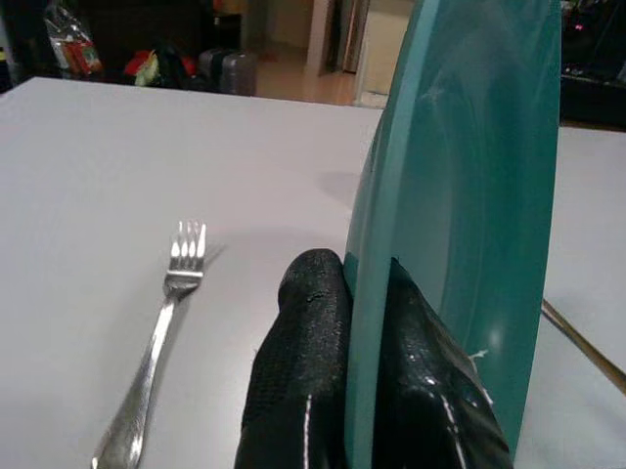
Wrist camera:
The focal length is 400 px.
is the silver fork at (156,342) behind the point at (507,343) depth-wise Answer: yes
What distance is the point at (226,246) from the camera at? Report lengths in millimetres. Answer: approximately 328 mm
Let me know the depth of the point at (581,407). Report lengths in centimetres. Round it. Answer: approximately 24 cm
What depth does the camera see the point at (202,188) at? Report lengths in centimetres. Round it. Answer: approximately 41 cm
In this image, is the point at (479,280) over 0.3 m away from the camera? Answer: no
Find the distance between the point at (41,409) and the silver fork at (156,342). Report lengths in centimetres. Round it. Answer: approximately 6 cm
